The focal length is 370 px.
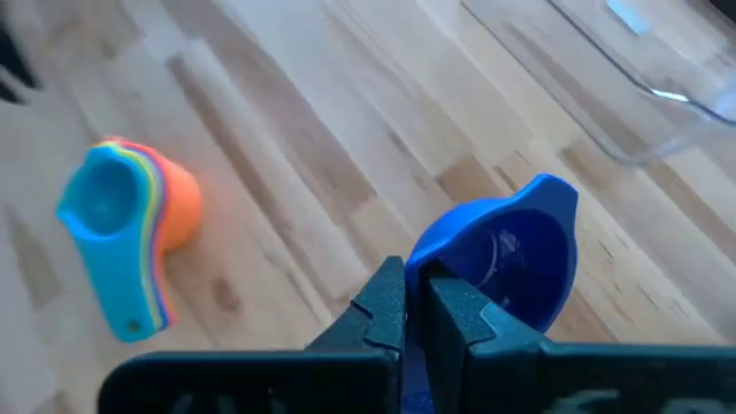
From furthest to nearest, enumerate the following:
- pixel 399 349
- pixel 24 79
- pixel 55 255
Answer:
pixel 55 255, pixel 24 79, pixel 399 349

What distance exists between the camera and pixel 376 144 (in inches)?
12.59

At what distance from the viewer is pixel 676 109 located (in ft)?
0.981

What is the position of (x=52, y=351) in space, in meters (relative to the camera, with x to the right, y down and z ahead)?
(-0.275, 0.122, 0.316)

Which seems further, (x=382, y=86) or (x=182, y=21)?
(x=182, y=21)

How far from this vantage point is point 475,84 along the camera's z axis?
321mm

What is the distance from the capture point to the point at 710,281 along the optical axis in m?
0.275

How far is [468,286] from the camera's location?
3.27 inches

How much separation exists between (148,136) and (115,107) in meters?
0.049

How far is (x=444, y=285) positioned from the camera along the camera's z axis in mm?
84

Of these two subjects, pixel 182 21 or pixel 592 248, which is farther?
pixel 182 21

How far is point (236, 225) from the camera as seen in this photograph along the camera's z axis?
31.9 centimetres

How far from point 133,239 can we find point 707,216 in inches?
16.58

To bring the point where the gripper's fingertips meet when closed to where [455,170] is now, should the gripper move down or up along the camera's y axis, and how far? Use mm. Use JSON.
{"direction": "up", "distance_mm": 49}

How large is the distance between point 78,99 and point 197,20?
0.138 meters

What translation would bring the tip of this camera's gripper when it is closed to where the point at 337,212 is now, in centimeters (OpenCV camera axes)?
(-4.2, -1.5, 20.3)

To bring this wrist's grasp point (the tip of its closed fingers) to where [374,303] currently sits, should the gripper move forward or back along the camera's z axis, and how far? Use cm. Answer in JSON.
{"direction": "back", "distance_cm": 3.4}

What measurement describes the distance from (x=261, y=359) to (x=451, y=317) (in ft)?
0.142

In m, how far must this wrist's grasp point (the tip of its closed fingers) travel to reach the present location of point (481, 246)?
0.026

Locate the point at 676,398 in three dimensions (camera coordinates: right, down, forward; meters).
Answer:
(0.029, 0.018, 0.035)

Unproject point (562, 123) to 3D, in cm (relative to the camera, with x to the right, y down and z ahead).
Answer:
(15.5, -7.0, 30.7)

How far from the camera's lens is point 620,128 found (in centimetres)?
30.1

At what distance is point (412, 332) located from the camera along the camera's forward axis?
3.77 inches

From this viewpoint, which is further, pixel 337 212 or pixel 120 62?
pixel 120 62

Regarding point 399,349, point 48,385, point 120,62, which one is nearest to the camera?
point 399,349

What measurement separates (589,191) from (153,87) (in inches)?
15.69

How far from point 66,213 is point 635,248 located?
420 millimetres
